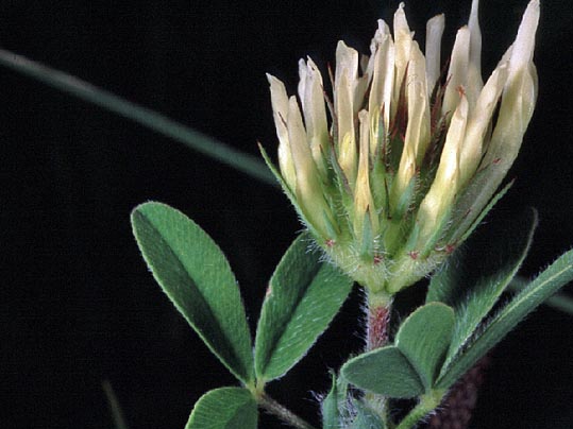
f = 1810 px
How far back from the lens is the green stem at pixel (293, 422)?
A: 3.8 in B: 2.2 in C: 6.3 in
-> C: 6.3 in
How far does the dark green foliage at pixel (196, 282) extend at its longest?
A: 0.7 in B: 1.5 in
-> A: 0.7 in
